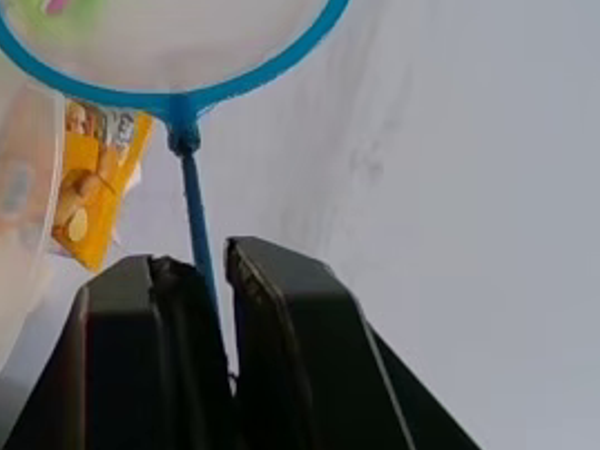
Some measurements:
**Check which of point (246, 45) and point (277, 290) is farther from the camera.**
Point (246, 45), I'd say.

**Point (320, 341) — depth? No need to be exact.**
Looks like 3 inches.

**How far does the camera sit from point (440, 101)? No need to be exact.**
It's about 28 inches away.

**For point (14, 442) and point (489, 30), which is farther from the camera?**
It would be point (489, 30).

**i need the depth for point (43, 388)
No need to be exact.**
Roughly 3 inches from the viewpoint.

